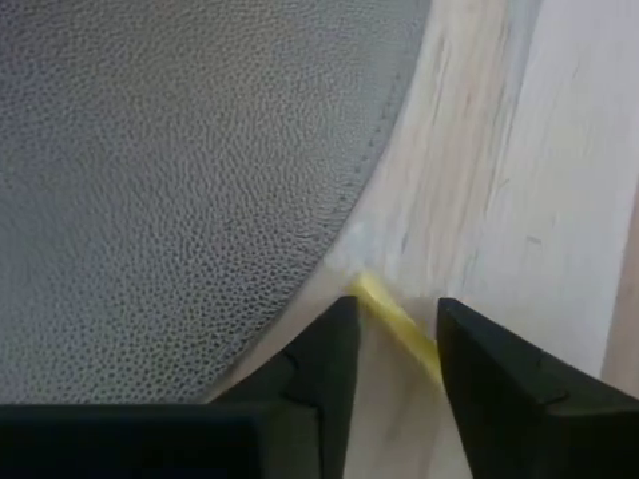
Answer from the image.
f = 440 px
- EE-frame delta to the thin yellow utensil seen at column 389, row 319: 0.2 cm left, 0.2 cm down, 0.1 cm forward
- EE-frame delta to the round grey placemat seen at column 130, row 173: 6.6 cm left, 3.4 cm up, 0.9 cm forward
